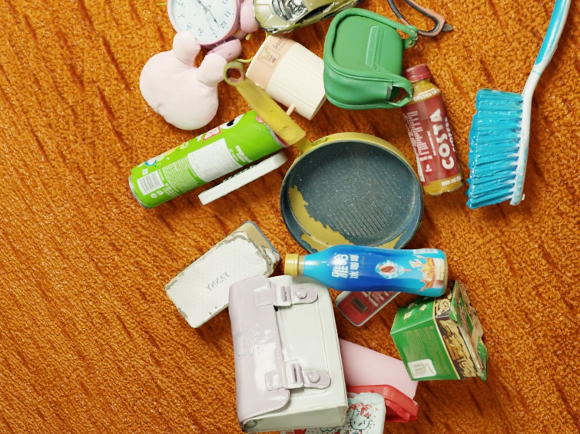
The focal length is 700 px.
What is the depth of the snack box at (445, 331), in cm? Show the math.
Edge pixels: (455, 280), (455, 379)
True size across the line of sight ≈ 13.8 cm
Size in the image = 379 - 280 = 99 px
Distance from the camera = focal length · true size / size in the image = 700 · 13.8 / 99 = 97.6 cm
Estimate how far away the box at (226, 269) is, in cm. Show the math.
Edge pixels: (177, 310), (269, 241)
True size across the line of sight ≈ 17.2 cm
Size in the image = √((269 - 177)² + (310 - 241)²) = 115 px
Distance from the camera = focal length · true size / size in the image = 700 · 17.2 / 115 = 104.7 cm
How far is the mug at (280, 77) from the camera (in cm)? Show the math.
Edge pixels: (256, 51), (325, 97)
True size across the line of sight ≈ 11.2 cm
Size in the image = √((325 - 256)² + (97 - 51)²) = 83 px
Distance from the camera = focal length · true size / size in the image = 700 · 11.2 / 83 = 94.5 cm
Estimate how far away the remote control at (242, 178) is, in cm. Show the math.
Edge pixels: (200, 200), (286, 156)
True size across the line of sight ≈ 14.0 cm
Size in the image = √((286 - 200)² + (200 - 156)²) = 97 px
Distance from the camera = focal length · true size / size in the image = 700 · 14.0 / 97 = 101.0 cm
